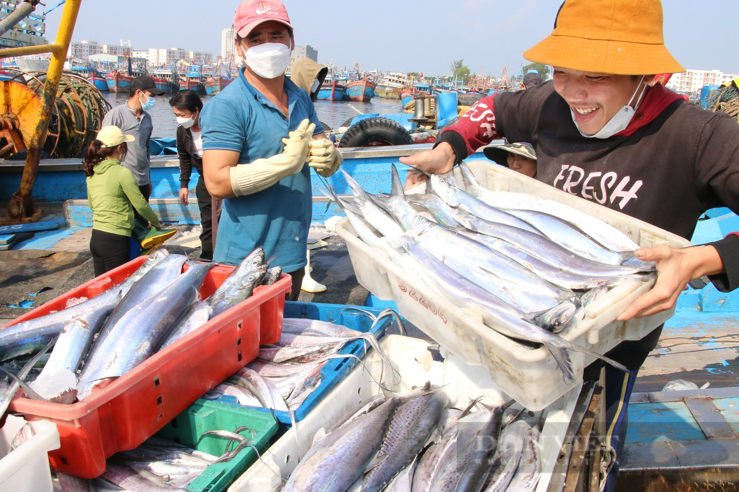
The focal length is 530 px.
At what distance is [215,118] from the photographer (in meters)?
2.78

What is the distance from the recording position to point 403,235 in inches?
81.0

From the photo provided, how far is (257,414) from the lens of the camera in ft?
6.38

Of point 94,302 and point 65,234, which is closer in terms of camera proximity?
point 94,302

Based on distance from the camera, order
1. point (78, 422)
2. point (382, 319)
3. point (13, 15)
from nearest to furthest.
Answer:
point (78, 422)
point (382, 319)
point (13, 15)

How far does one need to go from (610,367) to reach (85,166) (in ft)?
15.7

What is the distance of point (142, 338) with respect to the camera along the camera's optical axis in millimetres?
1958

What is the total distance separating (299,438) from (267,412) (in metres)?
0.15

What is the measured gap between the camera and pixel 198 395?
205cm

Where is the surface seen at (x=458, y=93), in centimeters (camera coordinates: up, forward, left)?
(1299, 4480, -756)

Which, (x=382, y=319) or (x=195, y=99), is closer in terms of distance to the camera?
(x=382, y=319)

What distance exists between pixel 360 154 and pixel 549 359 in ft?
20.8

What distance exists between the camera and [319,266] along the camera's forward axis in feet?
20.3

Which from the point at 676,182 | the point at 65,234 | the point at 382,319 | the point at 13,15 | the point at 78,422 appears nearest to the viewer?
the point at 78,422

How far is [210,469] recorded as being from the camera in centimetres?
173

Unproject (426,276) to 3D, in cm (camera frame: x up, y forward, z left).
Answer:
(-10, 182, -19)

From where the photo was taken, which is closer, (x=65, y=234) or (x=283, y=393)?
(x=283, y=393)

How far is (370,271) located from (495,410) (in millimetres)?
737

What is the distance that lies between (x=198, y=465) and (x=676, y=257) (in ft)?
5.62

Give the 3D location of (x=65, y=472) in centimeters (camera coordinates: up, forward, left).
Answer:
(-72, 167, 97)

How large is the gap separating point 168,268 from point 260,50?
1.36m

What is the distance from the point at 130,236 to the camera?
5089 mm

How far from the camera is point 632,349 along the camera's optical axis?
2.26 metres
